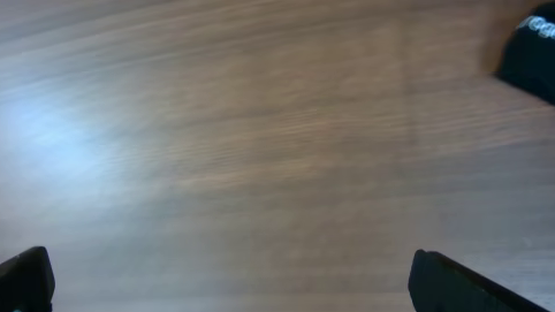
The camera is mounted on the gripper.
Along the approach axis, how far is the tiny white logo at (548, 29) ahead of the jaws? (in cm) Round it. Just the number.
17

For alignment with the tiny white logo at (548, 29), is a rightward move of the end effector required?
yes

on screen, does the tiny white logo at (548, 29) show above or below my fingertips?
above

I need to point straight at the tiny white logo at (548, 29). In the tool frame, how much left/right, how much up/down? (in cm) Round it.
20 to the right / 3 up

